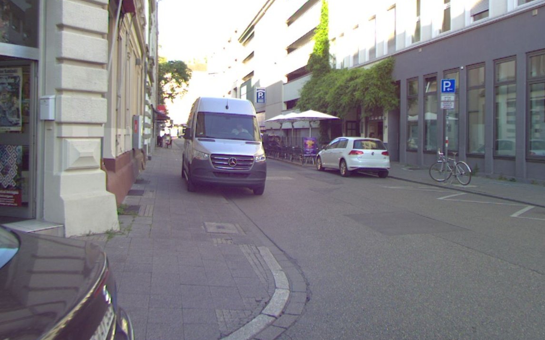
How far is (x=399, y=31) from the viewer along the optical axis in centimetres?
2229

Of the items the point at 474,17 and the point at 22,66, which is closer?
the point at 22,66

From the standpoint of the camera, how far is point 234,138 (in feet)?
39.5

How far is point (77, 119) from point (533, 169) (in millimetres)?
13555

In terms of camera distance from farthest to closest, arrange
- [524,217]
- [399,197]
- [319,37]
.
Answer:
[319,37] → [399,197] → [524,217]

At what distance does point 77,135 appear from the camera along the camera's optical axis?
6283 millimetres

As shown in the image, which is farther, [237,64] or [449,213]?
[237,64]

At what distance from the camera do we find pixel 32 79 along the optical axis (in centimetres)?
611

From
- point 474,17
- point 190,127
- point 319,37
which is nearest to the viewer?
point 190,127

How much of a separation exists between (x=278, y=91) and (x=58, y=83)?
39865 millimetres

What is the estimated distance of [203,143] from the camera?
11661mm

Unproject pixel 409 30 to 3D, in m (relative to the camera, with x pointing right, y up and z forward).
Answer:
(6.21, 6.12, 21.51)

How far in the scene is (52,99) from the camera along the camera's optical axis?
6.02 metres

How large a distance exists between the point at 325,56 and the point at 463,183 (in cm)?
1833

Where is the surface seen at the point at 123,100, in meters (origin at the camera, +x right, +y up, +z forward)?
(-3.72, 1.67, 11.51)

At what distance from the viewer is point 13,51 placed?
228 inches

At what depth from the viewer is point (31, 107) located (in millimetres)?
6175

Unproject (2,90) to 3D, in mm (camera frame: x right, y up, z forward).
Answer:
(-3748, 1051, 6295)

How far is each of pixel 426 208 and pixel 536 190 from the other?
495 cm

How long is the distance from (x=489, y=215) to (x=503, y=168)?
8078mm

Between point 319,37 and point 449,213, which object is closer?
point 449,213

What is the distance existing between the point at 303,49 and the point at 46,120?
32822mm

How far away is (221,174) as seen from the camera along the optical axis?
11.5 m
